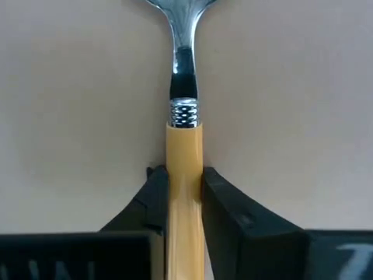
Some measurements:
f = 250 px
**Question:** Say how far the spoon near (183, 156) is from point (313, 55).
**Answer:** approx. 0.053 metres

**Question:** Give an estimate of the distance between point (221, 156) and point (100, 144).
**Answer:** approx. 0.048 metres

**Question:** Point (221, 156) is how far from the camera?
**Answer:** approx. 0.100 metres

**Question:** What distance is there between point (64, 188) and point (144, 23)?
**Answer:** approx. 0.076 metres

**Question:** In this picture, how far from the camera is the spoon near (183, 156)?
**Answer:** approx. 0.091 metres

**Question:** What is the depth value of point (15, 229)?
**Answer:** approx. 0.118 metres

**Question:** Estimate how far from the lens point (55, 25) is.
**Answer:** approx. 0.074 metres

